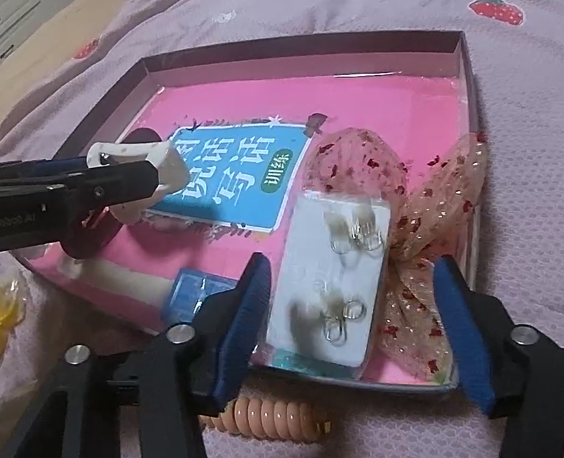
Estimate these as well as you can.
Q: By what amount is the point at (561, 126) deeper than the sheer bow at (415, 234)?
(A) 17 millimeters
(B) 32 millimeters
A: B
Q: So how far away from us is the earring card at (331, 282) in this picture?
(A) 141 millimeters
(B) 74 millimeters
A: A
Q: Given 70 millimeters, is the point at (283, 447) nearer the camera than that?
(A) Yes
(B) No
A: B
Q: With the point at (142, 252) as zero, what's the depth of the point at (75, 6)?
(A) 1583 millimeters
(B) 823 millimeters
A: B
